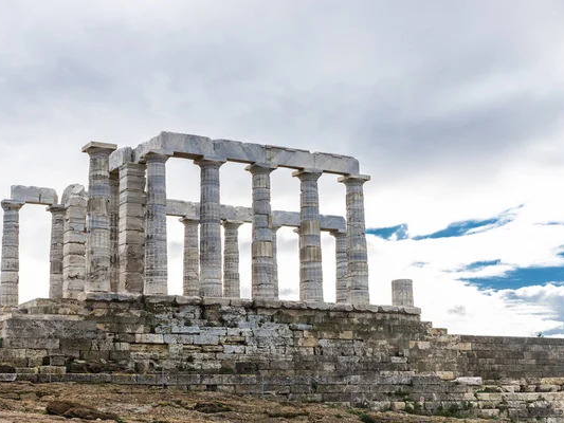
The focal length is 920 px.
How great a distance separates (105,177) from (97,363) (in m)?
8.47

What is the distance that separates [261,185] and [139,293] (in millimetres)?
7247

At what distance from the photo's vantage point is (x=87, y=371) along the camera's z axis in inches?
1137

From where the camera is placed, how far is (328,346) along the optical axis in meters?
34.7

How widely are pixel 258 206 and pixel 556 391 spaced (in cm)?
1444

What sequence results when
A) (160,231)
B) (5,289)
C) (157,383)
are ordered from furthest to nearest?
(5,289), (160,231), (157,383)

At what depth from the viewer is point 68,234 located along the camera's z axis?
4046 cm

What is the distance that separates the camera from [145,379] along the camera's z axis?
2869cm

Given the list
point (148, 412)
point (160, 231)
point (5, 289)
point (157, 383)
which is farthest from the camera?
point (5, 289)

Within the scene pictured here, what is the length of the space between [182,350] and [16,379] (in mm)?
6543

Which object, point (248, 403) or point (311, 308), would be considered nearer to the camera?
point (248, 403)

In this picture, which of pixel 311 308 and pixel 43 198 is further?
pixel 43 198

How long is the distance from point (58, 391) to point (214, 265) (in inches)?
451

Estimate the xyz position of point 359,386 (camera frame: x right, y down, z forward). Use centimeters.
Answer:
(269, 609, 3196)

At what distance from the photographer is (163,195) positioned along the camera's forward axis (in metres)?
35.1

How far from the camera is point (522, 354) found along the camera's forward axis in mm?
40187

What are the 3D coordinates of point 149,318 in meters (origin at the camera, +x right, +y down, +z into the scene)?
(-4.57, 3.71, 31.66)

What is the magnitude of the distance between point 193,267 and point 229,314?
9613 mm

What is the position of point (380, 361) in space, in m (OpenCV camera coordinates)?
(3.76, 5.72, 35.09)

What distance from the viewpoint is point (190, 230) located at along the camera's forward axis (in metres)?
44.3

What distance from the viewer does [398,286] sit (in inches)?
1577

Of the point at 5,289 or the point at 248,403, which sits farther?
the point at 5,289

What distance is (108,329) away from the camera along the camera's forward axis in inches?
1206
